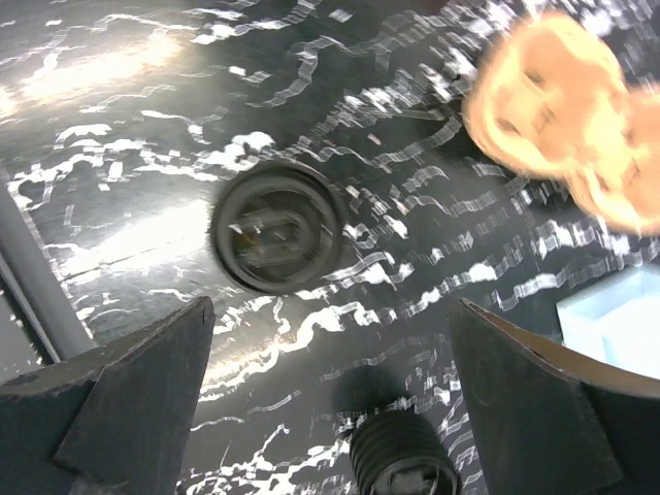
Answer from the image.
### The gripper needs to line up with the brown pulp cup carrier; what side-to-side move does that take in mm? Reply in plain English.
Close to 191 mm right.

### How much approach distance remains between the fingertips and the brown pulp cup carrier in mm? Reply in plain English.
It's 235 mm.

